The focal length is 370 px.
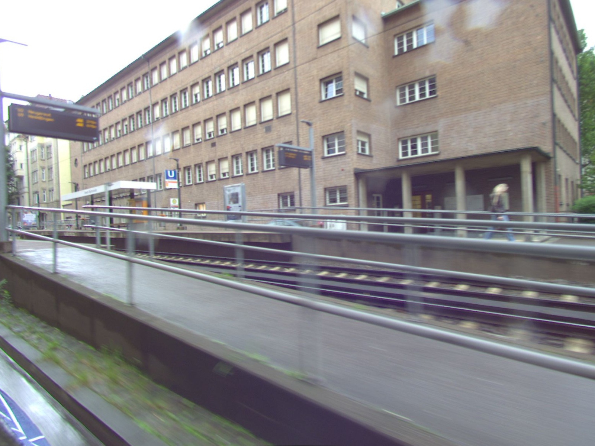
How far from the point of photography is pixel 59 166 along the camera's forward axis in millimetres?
57290

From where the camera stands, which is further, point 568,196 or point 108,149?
point 108,149

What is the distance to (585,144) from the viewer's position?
34575mm

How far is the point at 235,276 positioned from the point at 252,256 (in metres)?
5.26

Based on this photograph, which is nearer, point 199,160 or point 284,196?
point 284,196

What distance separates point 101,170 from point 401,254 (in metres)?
44.9

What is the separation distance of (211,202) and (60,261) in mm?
24231

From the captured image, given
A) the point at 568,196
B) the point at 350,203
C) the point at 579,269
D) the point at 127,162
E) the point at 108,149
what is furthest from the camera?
the point at 108,149

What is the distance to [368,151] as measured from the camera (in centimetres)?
2311

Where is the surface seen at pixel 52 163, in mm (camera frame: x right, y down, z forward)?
(-37570, -8911, 57234)

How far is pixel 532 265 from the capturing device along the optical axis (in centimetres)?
842

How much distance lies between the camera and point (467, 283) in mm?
8312

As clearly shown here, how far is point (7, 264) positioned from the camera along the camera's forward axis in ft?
21.6

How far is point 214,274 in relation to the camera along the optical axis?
35.2 ft

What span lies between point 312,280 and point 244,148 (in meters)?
20.0

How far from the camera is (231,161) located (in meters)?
28.7

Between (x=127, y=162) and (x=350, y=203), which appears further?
(x=127, y=162)

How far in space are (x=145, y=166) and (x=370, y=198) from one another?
25.5 m

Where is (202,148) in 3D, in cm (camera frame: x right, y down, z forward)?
(-797, -605, 3111)

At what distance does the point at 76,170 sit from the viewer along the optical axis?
50.5m

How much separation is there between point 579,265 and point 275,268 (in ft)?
26.8

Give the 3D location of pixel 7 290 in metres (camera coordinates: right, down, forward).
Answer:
(-5.20, 1.17, 6.71)

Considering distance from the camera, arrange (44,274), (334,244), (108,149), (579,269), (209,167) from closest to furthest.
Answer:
(44,274) < (579,269) < (334,244) < (209,167) < (108,149)
